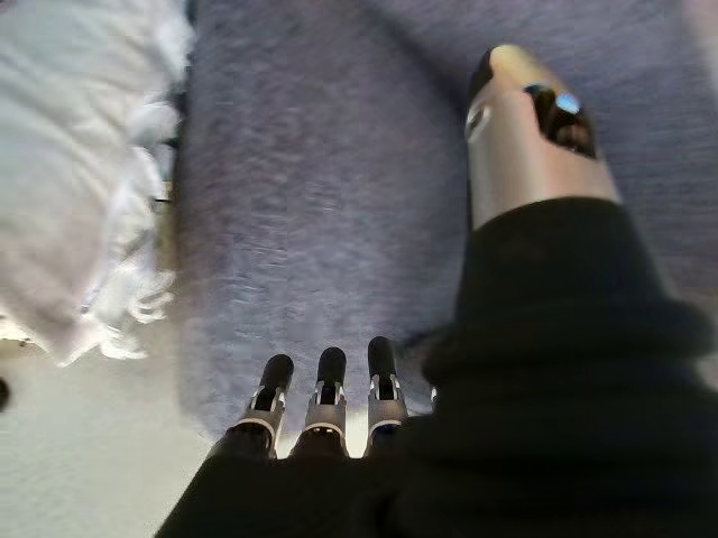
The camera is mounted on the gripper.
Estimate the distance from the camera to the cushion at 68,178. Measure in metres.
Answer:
0.27 m
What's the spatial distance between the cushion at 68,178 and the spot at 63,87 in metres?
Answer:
0.08 m
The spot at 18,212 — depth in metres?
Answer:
0.26 m
